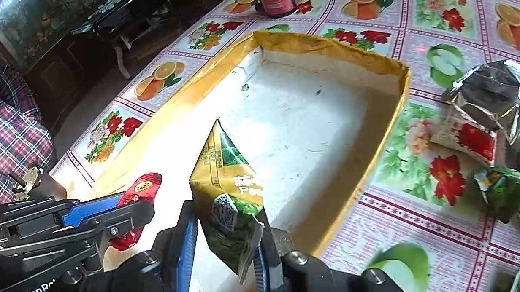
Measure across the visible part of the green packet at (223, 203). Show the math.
Real span ≈ 3.1 cm
Edge pixels: (196, 214), (262, 189)
Span in the image = √((262 − 196)² + (214 − 189)²) = 71 px
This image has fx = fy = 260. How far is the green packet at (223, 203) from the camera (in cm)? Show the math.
Depth = focal length × real span / span in the image = 260 × 3.1 / 71 = 11.4 cm
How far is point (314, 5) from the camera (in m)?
0.36
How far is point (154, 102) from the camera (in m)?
0.35
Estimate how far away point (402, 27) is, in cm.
25.3
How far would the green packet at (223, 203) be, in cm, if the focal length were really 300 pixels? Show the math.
Depth = focal length × real span / span in the image = 300 × 3.1 / 71 = 13.1 cm
